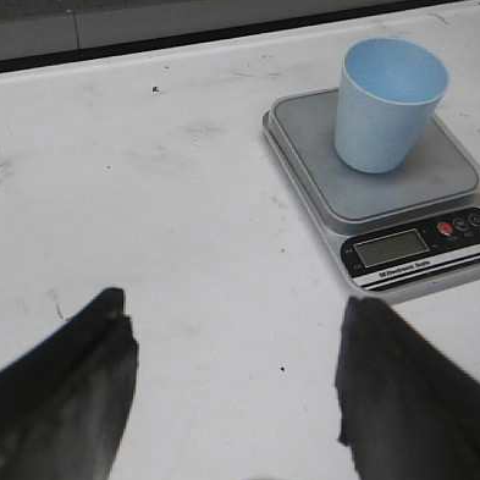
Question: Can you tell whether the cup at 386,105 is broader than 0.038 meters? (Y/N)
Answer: Y

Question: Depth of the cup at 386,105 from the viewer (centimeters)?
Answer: I'd estimate 40.3 centimeters.

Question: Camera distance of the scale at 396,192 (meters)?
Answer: The scale at 396,192 sits about 0.462 meters away.

